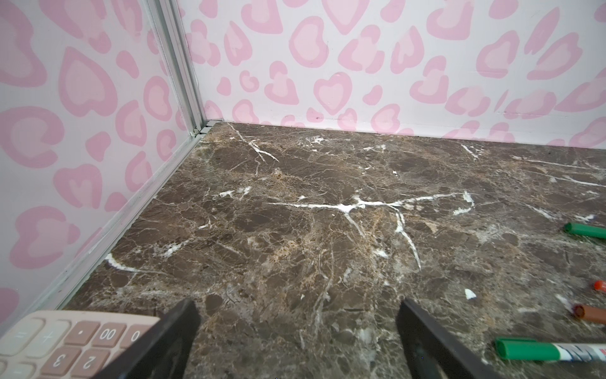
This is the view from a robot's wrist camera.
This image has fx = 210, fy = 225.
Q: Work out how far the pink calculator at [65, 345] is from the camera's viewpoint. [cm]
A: The camera is 15.5 cm from the pink calculator at [65, 345].
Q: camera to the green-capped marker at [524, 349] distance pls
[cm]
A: The camera is 16.2 cm from the green-capped marker at [524, 349].
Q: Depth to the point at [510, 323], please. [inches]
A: It's roughly 7.2 in from the lens.
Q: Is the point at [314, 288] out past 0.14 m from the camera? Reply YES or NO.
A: YES
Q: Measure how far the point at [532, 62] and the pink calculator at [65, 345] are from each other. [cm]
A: Looks like 66.5 cm.
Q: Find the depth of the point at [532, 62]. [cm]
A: Close to 34.9 cm.
